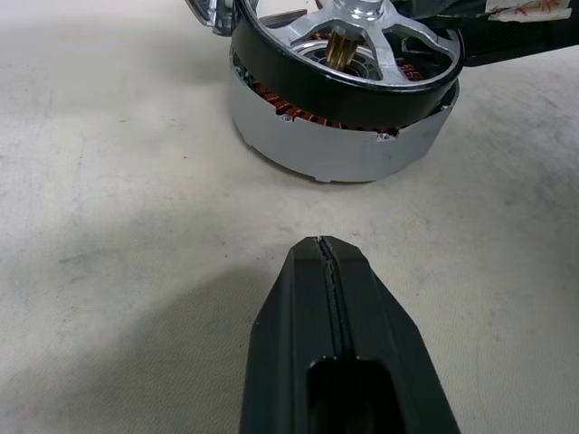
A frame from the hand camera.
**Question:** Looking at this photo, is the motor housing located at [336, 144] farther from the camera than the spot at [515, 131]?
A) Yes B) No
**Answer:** B) No

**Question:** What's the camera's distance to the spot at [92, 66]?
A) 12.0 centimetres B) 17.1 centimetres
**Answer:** B) 17.1 centimetres

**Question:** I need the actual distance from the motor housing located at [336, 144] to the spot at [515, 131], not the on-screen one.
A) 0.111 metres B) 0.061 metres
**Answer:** A) 0.111 metres

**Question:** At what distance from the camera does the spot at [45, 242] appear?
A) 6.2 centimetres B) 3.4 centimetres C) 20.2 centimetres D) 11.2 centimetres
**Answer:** D) 11.2 centimetres

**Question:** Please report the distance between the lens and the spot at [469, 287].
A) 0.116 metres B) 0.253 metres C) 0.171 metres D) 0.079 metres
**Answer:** A) 0.116 metres

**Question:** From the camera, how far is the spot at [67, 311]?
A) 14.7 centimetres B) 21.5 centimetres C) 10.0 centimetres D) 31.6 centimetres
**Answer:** C) 10.0 centimetres

